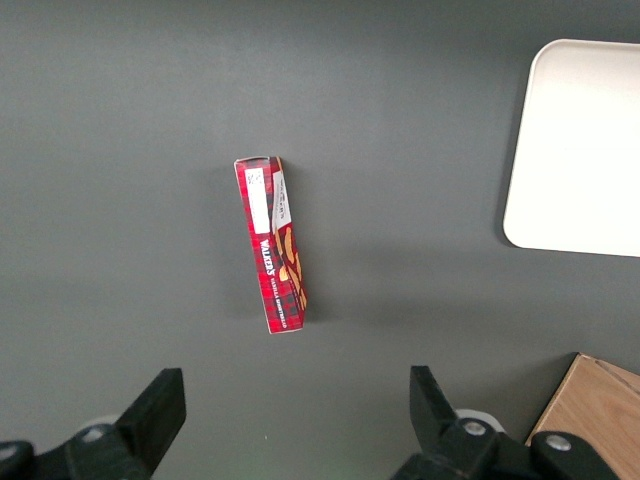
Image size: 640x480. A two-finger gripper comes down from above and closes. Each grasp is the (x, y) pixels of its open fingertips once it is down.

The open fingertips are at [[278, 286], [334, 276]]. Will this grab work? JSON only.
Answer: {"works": false, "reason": "finger_hits_object"}

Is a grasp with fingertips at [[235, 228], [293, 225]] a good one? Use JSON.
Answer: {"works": true}

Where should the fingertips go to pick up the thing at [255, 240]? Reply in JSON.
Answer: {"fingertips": [[241, 248], [296, 241]]}

